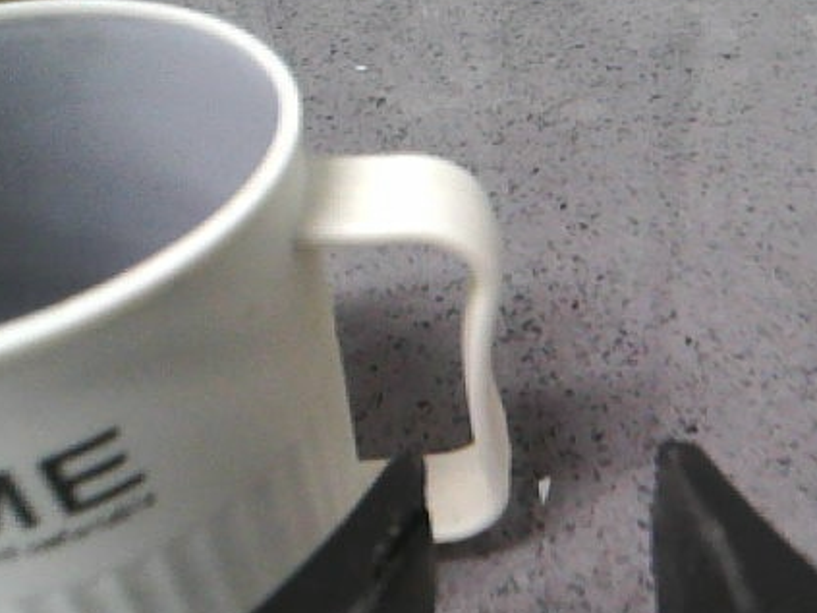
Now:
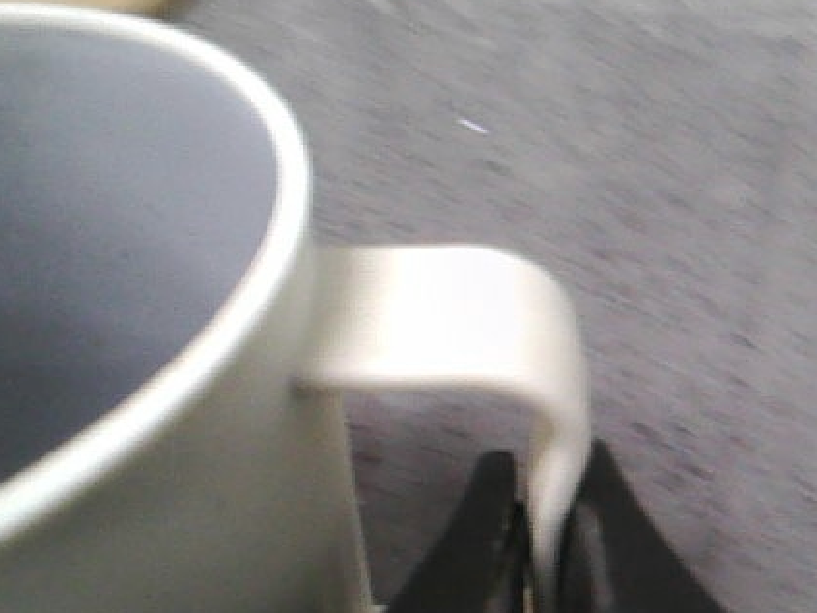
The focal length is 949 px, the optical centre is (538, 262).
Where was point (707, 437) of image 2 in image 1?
[548, 301]
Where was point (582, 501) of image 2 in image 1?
on the gripper
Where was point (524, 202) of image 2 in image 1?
[404, 128]
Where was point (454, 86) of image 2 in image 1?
[346, 35]
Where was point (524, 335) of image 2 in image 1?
moved
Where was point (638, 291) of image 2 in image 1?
[499, 193]
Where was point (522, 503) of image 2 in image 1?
on the gripper
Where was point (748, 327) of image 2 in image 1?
[591, 216]
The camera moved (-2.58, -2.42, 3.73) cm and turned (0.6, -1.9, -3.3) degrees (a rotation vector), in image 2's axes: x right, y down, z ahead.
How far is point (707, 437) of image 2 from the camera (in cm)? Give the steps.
Same point in image 1: (548, 301)
Lens distortion: small
Corrected for the turn = (548, 301) rotated by (-0.6, 1.9, 3.3) degrees = (577, 312)
Shift in x = 577 - 707 = -130 px
Pixels from centre = 577 - 538 = 39 px
Depth = (focal length × move right - pixels from centre × move ahead) / shift = (949 × (-2.58) - 39 × 3.73) / (-130) = (-2448.42 - 145.47) / (-130) = -2593.89 / (-130) = 20.0 cm
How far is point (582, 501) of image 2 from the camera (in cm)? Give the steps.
Same point in image 1: it moves with the camera, so can't triangulate
Estimated depth ≈ 9.7 cm
